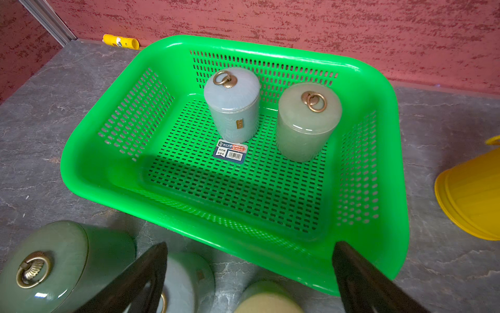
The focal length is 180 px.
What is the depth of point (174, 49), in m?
0.300
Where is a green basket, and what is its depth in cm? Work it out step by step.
Pixel: (81, 173)
Edges: (110, 85), (406, 202)
Apparent span = sqrt((406 - 110)^2 + (202 - 85)^2) = 318 px
Physical span: about 37.6 cm
Distance from the camera = focal length * physical span / apparent span = 180 * 37.6 / 318 = 21.3 cm
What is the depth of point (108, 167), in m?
0.243
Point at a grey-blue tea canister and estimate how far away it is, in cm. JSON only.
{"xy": [232, 108], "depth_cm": 23.1}
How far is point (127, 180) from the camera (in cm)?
26.3
